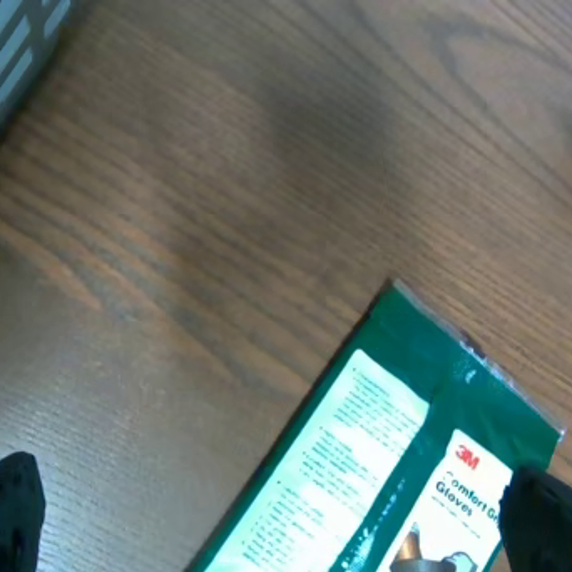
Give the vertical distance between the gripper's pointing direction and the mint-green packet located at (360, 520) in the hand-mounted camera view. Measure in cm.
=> 14.3 centimeters down
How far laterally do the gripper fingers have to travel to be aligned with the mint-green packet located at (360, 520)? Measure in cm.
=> 4.1 centimeters to the right
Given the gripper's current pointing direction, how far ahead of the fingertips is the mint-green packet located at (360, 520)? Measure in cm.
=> 12.3 centimeters
